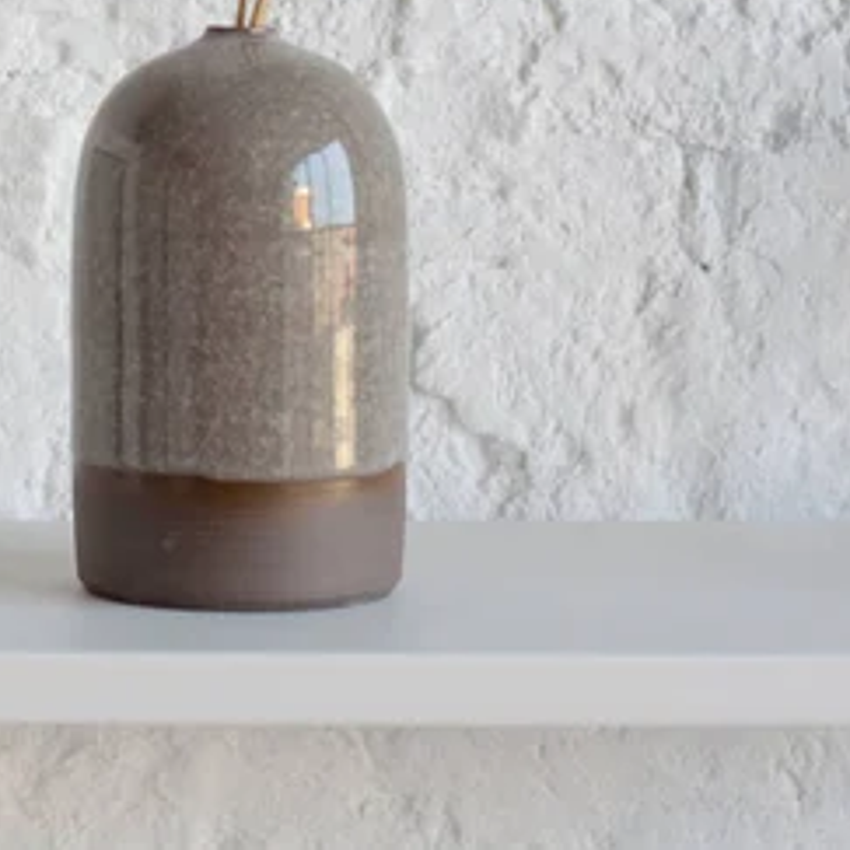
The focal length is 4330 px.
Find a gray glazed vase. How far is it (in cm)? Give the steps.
Location: (243, 337)
Endpoints: (236, 29), (236, 603)
Size in pixels = 603 - 29 = 574 px
Physical size ≈ 19.5 cm
Depth = focal length × physical size / size in pixels = 4330 × 19.5 / 574 = 147.1 cm
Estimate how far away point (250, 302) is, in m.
1.467
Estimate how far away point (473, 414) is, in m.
1.668
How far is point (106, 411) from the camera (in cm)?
148.7
